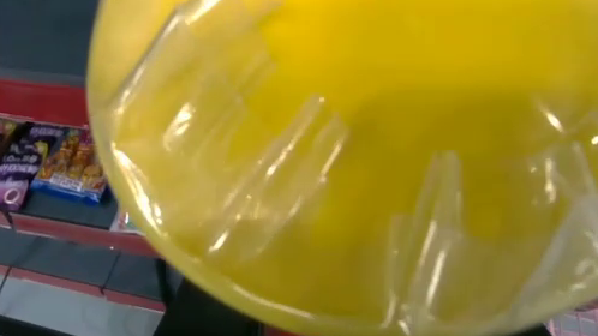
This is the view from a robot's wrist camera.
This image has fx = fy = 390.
please estimate depth for the point at [58, 31]
I need it in millimeters. Leave out the unit.
399
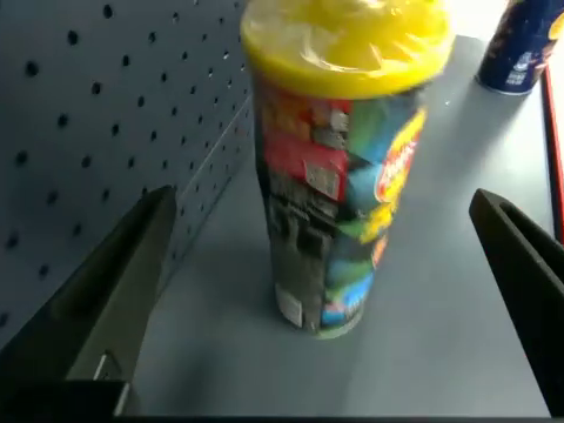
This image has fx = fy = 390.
please estimate depth for the can located at [340, 176]
I need it in millimeters. Leave out the unit.
144
